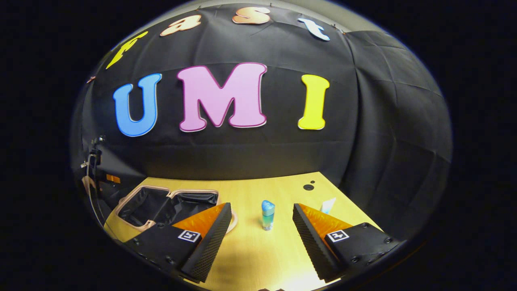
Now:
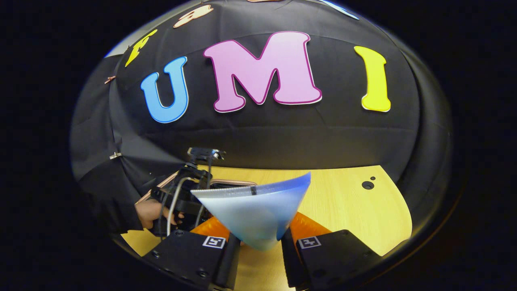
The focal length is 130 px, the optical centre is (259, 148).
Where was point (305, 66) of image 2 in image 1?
[256, 96]
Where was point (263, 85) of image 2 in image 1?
[222, 111]
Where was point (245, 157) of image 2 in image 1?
[203, 170]
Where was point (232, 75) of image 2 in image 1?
[198, 100]
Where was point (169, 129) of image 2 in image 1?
[135, 142]
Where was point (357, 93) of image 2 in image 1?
[296, 115]
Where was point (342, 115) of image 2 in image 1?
[282, 134]
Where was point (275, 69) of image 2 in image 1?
[233, 98]
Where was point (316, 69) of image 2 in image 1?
[266, 97]
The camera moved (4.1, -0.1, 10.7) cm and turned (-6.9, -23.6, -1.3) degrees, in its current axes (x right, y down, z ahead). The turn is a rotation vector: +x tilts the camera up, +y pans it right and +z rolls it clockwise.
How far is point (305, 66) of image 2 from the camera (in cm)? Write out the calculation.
Match in image 1: (256, 96)
Lens distortion: too large to triangulate
Depth ≈ 29.8 cm
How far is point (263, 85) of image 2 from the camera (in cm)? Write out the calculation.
Match in image 1: (222, 111)
Lens distortion: too large to triangulate
Depth ≈ 35.6 cm
